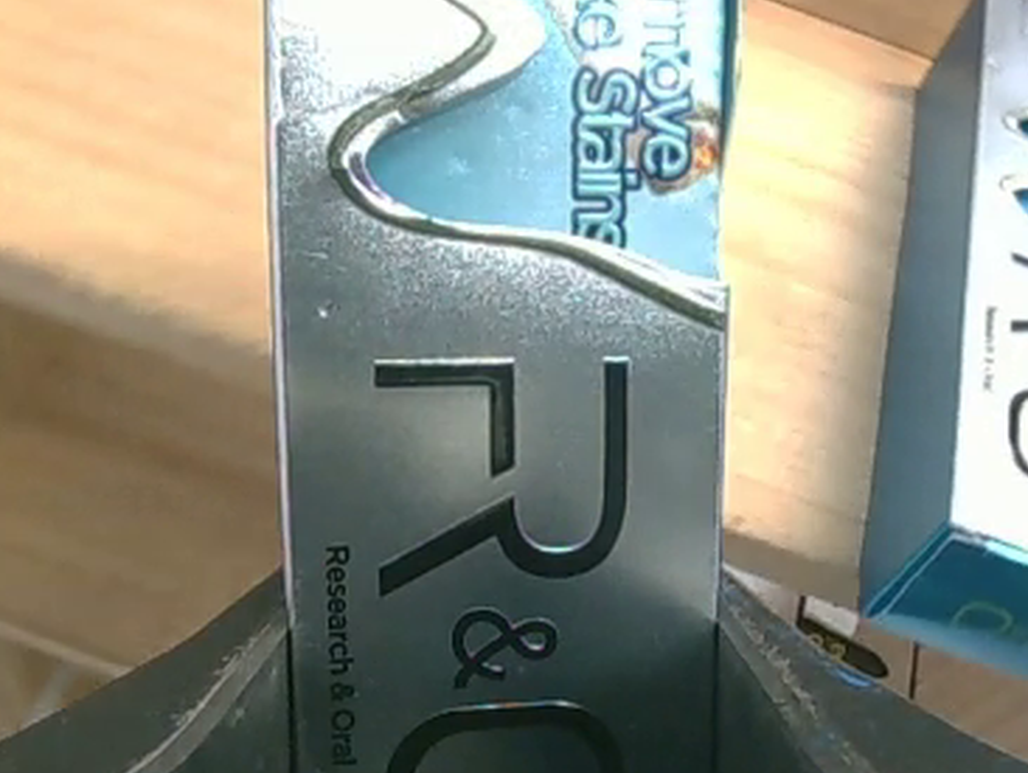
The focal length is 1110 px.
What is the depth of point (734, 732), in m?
0.106
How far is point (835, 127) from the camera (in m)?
0.308
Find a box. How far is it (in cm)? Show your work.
Location: (498, 144)
Edges: (282, 397), (723, 397)
Size in the image = 723 - 282 = 441 px
Real size ≈ 4.7 cm
Distance = focal length * real size / size in the image = 1110 * 4.7 / 441 = 11.8 cm
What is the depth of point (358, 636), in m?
0.119
